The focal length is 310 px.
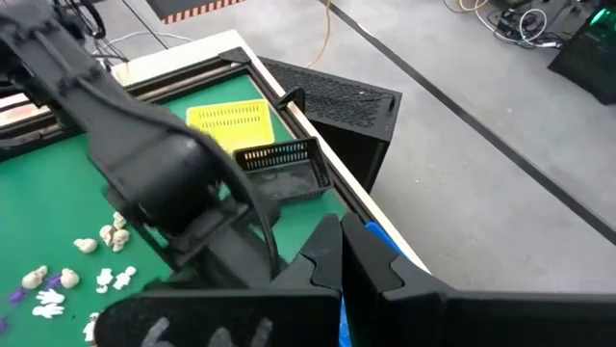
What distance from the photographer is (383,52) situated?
207.8 centimetres

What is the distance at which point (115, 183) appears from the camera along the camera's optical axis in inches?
8.23

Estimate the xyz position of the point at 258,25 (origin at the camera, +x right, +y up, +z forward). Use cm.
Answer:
(-37.4, 105.0, 218.6)

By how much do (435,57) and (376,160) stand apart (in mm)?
1393

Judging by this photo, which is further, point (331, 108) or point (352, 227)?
point (331, 108)

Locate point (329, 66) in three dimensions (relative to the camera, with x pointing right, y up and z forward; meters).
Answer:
(0.114, 0.677, 1.956)

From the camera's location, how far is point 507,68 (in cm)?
204.0

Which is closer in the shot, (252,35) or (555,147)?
(555,147)

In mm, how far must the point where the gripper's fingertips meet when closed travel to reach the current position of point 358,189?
452

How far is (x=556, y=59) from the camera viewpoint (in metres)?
1.996

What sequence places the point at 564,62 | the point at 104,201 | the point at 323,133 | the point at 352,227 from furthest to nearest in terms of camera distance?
the point at 564,62
the point at 323,133
the point at 104,201
the point at 352,227

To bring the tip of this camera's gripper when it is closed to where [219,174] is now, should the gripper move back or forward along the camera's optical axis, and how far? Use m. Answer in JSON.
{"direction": "forward", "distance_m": 0.145}

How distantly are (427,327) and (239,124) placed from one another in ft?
2.064

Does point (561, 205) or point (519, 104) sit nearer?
point (561, 205)

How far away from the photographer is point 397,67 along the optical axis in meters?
1.994

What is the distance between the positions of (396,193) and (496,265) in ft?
1.651

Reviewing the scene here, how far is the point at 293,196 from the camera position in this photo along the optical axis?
54.6 centimetres

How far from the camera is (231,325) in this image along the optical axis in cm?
3.5

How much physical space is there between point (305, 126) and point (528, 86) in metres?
1.950

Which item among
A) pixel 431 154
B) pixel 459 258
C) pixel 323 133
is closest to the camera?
pixel 323 133

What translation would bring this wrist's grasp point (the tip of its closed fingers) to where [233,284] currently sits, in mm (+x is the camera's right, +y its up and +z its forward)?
(-72, -68, 137)

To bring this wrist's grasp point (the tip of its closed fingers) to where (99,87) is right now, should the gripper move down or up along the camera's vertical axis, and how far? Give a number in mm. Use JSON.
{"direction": "up", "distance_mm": 89}

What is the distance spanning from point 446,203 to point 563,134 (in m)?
0.903

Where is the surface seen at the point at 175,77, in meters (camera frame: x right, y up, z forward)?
(-0.306, 0.219, 0.698)

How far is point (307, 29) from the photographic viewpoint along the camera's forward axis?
2.187m

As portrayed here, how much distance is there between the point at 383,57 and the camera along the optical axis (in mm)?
2050

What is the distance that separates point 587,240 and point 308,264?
5.922 ft
